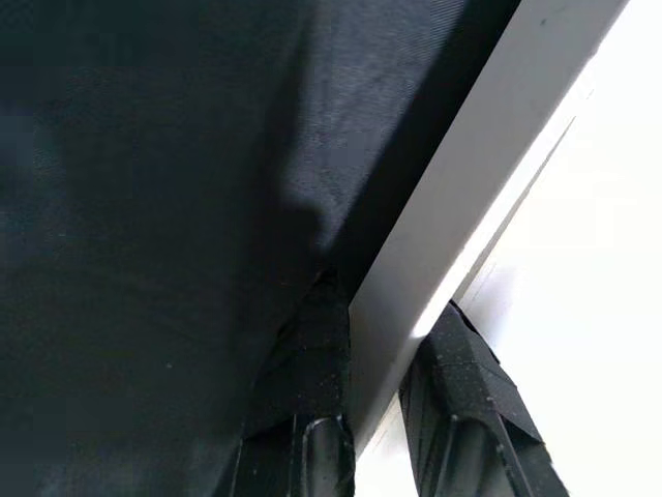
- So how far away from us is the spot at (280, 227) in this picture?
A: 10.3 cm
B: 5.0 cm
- A: 10.3 cm
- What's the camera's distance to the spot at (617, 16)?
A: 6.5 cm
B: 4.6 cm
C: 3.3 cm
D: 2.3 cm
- A: 6.5 cm
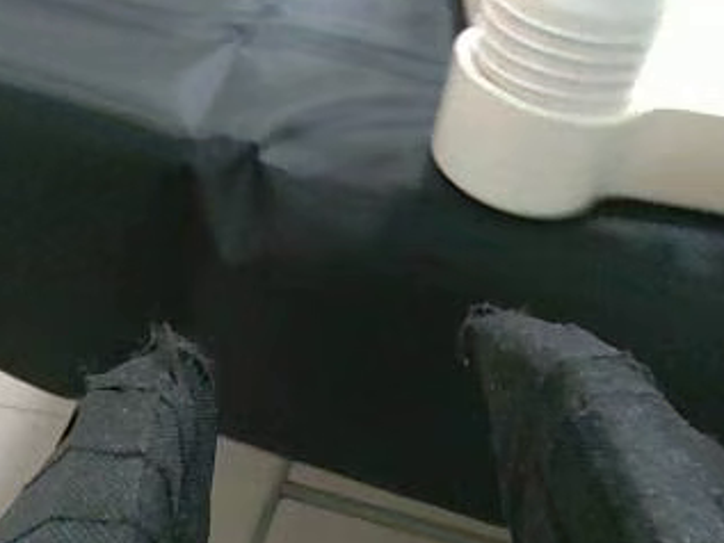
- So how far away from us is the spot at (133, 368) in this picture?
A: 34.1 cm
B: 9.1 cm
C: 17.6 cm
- B: 9.1 cm
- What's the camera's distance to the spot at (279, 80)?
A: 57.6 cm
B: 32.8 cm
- B: 32.8 cm
